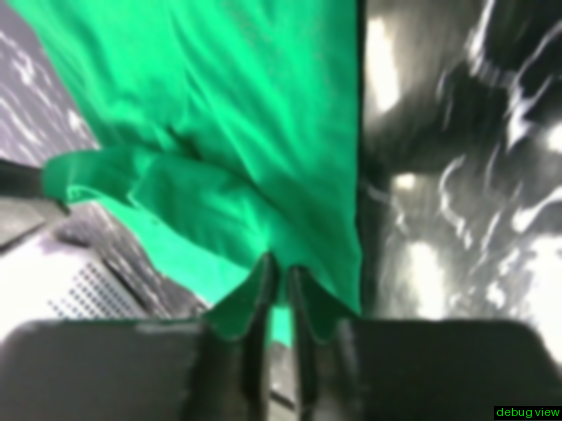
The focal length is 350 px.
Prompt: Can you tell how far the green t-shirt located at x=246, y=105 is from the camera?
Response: 14.2 cm

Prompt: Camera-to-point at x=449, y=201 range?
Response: 13.1 cm

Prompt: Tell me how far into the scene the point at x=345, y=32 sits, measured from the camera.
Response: 11.0 cm

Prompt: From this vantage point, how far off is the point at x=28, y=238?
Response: 20.9 cm

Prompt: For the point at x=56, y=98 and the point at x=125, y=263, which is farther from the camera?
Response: The point at x=125, y=263

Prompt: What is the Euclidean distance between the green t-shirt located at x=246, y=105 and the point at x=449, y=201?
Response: 8.9 cm

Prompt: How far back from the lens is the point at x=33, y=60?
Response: 24.4 cm

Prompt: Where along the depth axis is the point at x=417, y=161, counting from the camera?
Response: 12.8 cm

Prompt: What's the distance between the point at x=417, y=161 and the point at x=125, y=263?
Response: 43.3 cm

